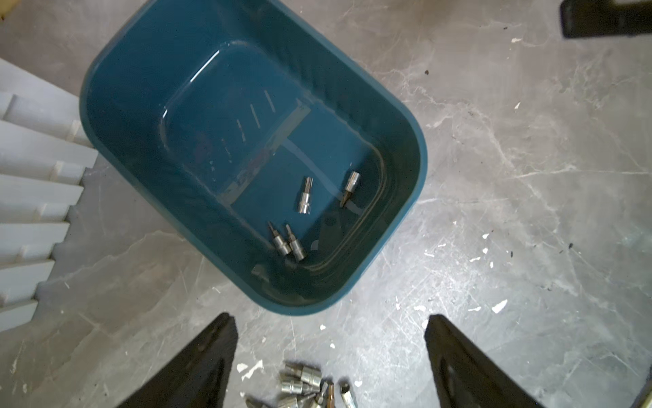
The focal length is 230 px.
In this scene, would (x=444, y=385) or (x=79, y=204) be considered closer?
(x=444, y=385)

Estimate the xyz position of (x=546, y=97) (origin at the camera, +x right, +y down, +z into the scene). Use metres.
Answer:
(0.227, -0.098, 0.236)

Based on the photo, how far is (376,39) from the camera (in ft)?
0.795

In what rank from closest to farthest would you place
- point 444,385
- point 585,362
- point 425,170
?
point 444,385 < point 425,170 < point 585,362

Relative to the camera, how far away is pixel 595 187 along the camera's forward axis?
227 millimetres

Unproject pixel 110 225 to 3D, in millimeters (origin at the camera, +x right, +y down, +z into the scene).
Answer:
(-215, 25, 225)

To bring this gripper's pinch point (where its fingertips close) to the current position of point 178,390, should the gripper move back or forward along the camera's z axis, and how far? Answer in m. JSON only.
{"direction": "back", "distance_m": 0.032}

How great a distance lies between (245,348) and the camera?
0.213 metres

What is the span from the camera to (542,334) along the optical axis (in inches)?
8.39

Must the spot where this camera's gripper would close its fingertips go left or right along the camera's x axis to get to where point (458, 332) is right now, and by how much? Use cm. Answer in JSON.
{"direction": "right", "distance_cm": 4.6}

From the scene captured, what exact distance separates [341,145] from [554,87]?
0.231m

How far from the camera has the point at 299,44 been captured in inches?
7.36

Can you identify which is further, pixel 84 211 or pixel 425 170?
pixel 84 211

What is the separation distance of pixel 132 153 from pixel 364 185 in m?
0.196

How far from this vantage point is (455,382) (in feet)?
0.252

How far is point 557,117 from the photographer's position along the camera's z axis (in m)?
0.234

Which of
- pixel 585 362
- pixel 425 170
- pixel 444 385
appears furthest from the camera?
pixel 585 362

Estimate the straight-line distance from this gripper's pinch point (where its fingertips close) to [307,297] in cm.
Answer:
7.6

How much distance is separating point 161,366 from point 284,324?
12.0 centimetres

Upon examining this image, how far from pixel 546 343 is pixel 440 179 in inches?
6.78

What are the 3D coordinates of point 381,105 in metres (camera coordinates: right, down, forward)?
(0.041, -0.066, 0.174)

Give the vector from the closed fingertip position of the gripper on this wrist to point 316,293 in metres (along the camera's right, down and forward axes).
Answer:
(-0.009, 0.016, 0.073)

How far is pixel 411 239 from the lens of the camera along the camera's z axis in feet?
0.731

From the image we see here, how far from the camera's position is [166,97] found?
222 millimetres

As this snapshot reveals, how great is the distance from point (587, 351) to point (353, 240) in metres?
0.238

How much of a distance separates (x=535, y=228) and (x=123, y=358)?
1.348ft
